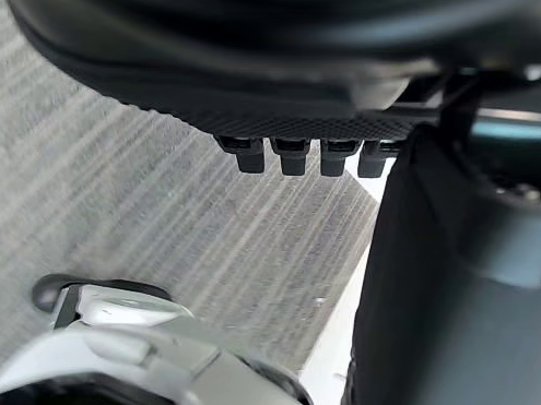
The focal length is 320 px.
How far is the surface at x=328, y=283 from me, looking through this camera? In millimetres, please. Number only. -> 732
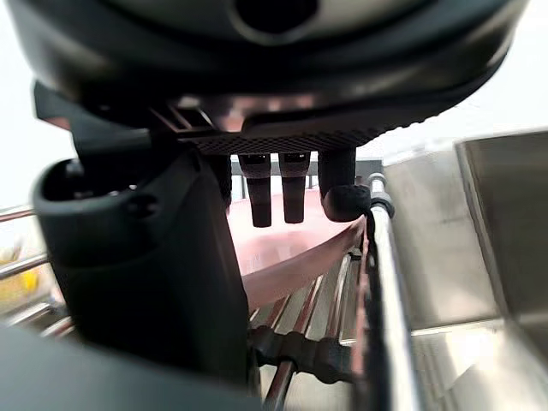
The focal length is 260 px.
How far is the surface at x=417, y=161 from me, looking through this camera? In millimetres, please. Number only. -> 251
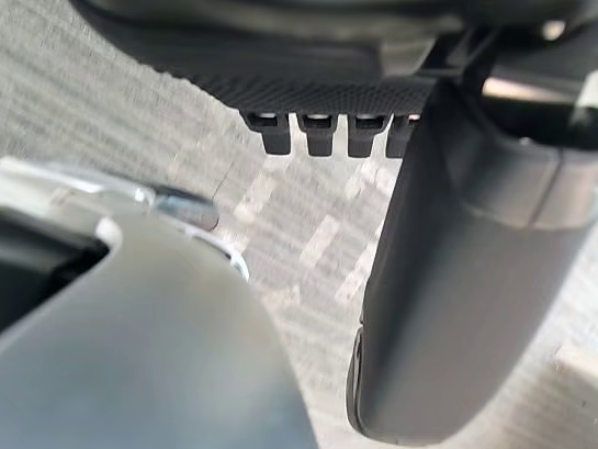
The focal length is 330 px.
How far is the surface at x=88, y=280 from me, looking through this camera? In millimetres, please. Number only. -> 71
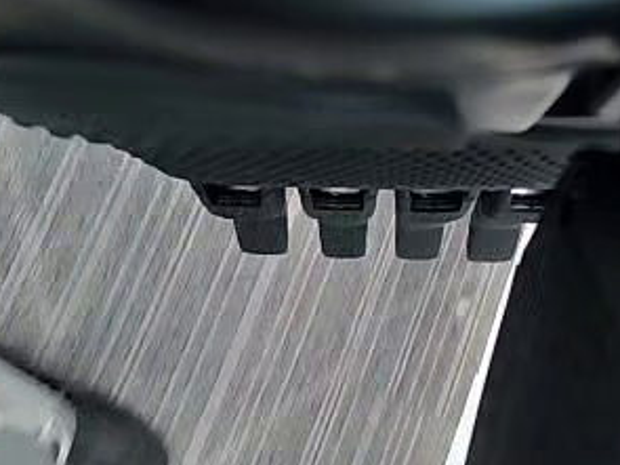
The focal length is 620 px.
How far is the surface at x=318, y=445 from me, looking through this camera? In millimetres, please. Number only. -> 622
